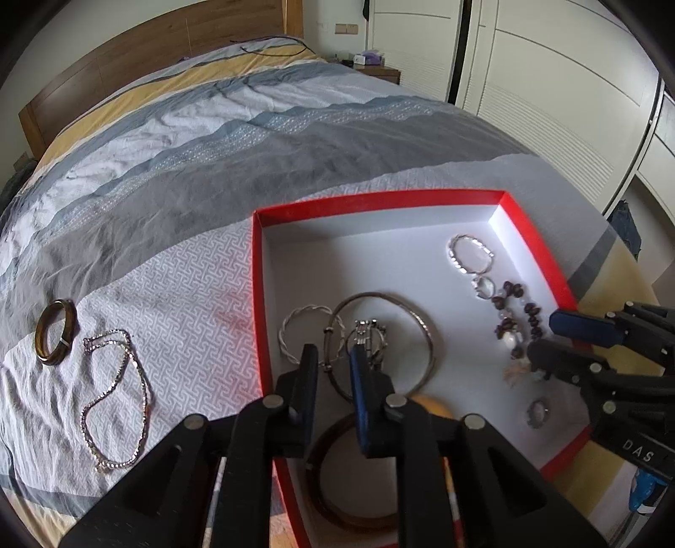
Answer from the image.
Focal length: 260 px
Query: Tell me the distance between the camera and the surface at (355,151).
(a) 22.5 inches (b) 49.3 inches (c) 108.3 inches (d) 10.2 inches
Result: (d) 10.2 inches
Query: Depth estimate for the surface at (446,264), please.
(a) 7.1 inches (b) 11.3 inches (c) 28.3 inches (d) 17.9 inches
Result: (a) 7.1 inches
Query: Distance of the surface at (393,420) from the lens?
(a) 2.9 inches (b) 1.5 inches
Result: (a) 2.9 inches
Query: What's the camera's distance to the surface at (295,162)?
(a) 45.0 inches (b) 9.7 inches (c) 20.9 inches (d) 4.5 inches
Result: (b) 9.7 inches
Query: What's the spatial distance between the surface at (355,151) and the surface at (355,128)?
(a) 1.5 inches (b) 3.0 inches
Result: (b) 3.0 inches
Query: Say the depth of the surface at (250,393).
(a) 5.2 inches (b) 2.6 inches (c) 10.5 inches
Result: (a) 5.2 inches
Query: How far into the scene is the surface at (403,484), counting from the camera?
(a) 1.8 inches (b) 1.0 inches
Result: (a) 1.8 inches
